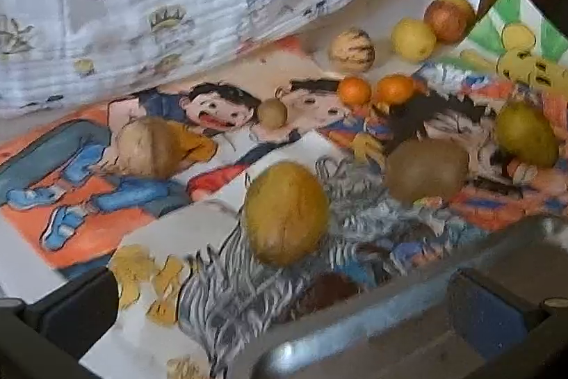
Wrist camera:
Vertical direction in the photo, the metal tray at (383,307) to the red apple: up.
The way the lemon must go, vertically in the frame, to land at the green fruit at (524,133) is down.
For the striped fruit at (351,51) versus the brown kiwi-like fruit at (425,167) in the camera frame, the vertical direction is up.
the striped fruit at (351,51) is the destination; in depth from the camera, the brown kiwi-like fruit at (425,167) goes farther
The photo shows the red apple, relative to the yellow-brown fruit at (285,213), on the right.
